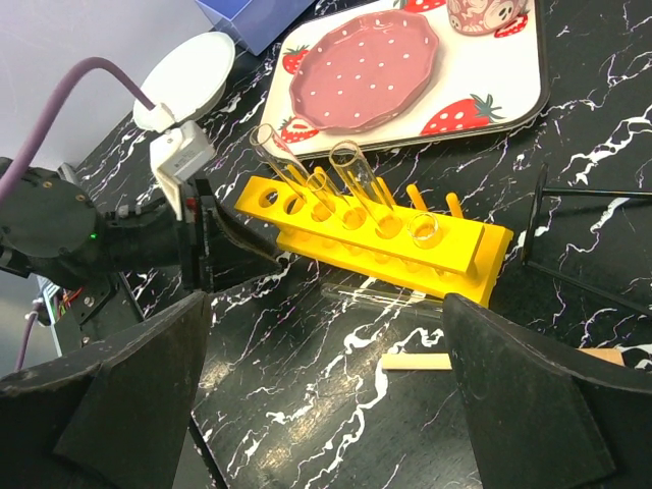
What's the camera depth reading for the point at (330, 349)? Say it as you would aloud.
Thirty-eight centimetres.
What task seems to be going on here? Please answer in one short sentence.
A robot seems to be handling glass test tubes and placing them in a yellow rack.
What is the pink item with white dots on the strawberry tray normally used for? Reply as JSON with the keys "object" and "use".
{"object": "plate", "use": "serving or holding food"}
what is distance of the marbled table at (306, 408) to the camera
Say it as you would aloud.
Thirty-seven centimetres.
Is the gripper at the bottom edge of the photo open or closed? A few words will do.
Open, with jaws apart
